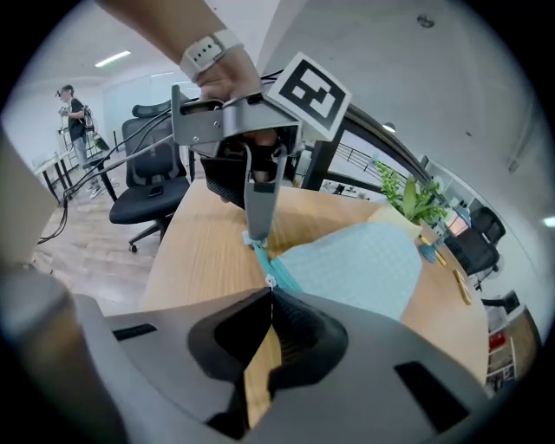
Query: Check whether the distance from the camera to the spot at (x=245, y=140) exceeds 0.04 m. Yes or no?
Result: yes
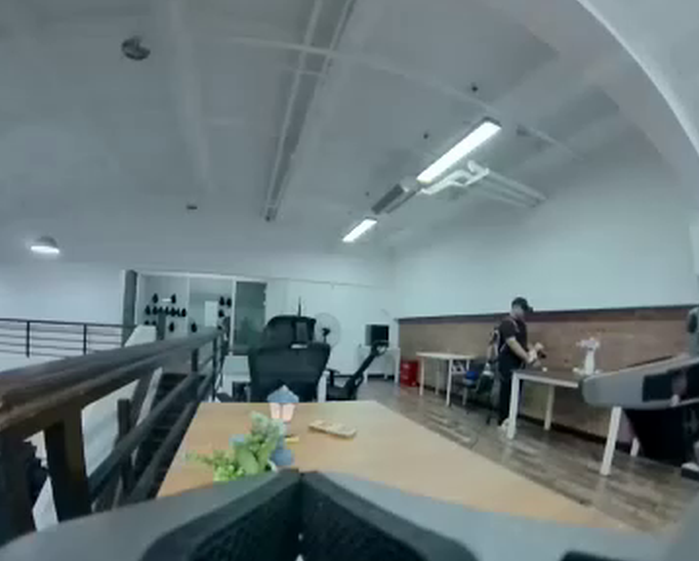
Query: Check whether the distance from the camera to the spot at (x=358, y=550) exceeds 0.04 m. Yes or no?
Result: yes
